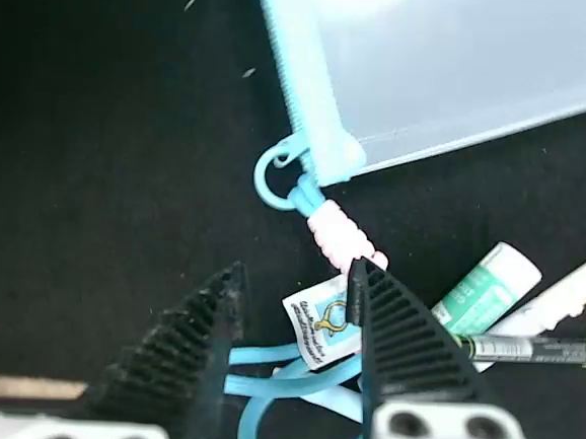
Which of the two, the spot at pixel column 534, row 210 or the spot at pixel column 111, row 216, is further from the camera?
spot at pixel column 534, row 210
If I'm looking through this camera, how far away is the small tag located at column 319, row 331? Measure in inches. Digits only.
7.0
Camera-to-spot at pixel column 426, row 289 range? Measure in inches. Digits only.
7.6
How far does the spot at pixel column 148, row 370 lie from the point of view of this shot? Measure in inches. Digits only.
3.6
